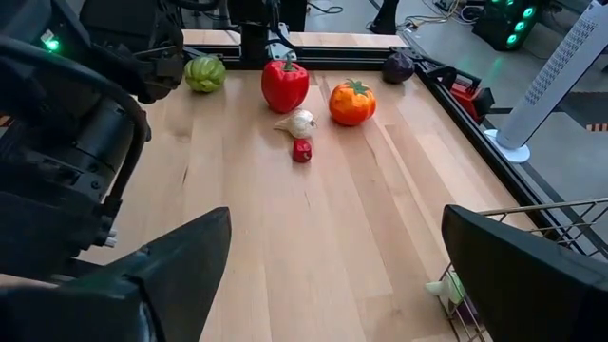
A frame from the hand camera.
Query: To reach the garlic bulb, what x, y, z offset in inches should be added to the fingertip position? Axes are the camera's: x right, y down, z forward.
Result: (-0.7, -3.8, 15.0)
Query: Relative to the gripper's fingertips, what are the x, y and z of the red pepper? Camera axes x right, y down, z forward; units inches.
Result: (-1.6, -6.3, 15.6)
